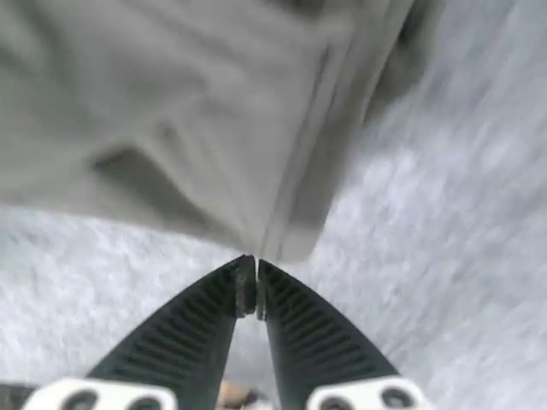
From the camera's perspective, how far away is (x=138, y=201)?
16.6 cm

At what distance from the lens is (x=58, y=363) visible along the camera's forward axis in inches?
9.81

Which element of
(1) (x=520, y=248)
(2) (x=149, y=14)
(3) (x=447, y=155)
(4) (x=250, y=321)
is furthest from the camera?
(4) (x=250, y=321)

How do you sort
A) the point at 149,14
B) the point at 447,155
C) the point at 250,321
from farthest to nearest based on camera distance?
the point at 250,321
the point at 447,155
the point at 149,14

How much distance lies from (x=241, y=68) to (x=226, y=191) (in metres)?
0.05

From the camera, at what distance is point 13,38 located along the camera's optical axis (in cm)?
12.7

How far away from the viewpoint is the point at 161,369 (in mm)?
82

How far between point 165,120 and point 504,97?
12.9cm

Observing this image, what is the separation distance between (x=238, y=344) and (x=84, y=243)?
0.340 feet

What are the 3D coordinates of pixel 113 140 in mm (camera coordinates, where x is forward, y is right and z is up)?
(150, -66, 25)

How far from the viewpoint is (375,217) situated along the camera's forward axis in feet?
0.59

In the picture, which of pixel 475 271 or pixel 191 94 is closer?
pixel 191 94

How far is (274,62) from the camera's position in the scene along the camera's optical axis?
0.437ft

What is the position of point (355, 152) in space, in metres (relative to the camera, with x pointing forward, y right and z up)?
(0.161, 0.031, 0.022)

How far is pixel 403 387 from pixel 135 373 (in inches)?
2.14

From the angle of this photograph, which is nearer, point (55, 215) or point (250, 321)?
point (55, 215)

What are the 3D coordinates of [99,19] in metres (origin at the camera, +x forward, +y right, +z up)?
(0.125, -0.059, 0.061)

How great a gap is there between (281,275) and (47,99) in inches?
4.15

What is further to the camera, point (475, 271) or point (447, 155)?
point (475, 271)

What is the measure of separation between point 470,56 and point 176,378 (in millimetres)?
139

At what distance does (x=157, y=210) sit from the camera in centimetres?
16.9

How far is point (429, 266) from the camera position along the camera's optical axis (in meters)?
0.19

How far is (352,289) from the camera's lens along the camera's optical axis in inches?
8.04
